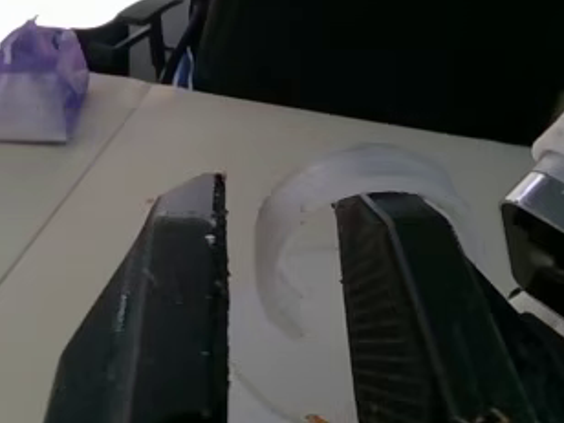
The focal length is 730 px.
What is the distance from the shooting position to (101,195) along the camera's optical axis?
536mm

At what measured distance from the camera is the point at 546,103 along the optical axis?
0.783 metres

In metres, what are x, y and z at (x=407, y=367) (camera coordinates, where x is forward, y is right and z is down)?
(0.071, 0.011, 0.015)

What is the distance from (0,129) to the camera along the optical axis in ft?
1.860

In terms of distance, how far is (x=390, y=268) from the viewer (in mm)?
77

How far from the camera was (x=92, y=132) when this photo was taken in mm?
612

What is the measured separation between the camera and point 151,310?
6.8cm

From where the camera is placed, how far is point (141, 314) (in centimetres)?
6.7

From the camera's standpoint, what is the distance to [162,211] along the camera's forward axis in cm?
8.4

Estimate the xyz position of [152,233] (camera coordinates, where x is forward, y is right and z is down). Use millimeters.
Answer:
(79, -14, 2)

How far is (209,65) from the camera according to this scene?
0.797 m

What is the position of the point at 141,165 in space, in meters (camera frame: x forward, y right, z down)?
(0.578, -0.116, -0.037)
